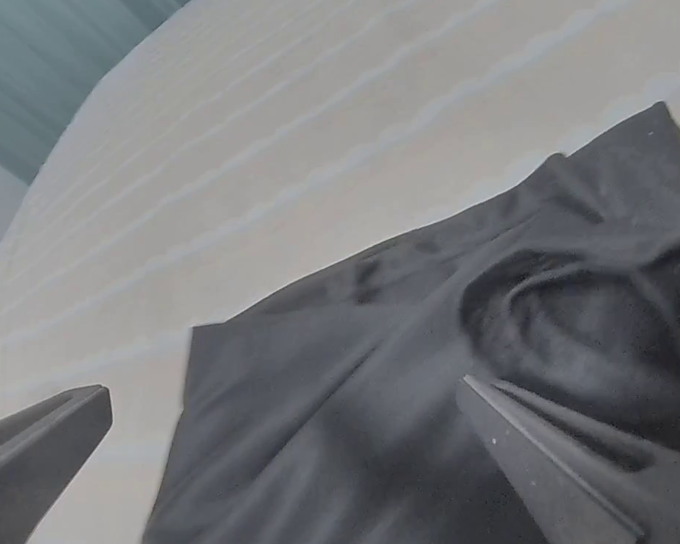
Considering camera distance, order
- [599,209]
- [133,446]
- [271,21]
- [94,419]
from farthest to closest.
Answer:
[271,21], [133,446], [599,209], [94,419]

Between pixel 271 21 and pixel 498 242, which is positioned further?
pixel 271 21

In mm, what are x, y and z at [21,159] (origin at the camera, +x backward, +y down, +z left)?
(-1757, -620, 1934)

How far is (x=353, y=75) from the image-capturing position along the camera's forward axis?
29.0 cm

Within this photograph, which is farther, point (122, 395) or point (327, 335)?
point (122, 395)

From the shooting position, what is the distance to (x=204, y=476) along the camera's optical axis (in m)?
0.178

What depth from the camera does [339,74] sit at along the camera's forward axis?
30.2 centimetres

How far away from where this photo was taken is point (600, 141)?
5.56 inches

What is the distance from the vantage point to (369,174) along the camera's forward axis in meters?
0.235

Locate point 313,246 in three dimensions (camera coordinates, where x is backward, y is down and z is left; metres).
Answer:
(-0.232, -0.015, 0.016)

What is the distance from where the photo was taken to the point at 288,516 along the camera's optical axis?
0.153 metres

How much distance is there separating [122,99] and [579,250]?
36.47 inches

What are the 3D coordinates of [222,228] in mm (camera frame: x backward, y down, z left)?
(-289, -33, 92)

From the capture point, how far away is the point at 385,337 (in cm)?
16.3

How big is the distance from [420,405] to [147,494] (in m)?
0.182

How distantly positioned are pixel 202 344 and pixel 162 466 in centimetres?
8.2

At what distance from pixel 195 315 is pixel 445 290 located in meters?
0.178

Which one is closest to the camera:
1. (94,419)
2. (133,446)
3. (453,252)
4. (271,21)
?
(94,419)

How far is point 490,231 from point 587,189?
1.59 inches

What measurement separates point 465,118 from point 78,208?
56.9 centimetres

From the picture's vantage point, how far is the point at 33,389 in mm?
338

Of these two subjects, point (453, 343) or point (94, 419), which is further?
point (453, 343)

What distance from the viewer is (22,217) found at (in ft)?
2.436
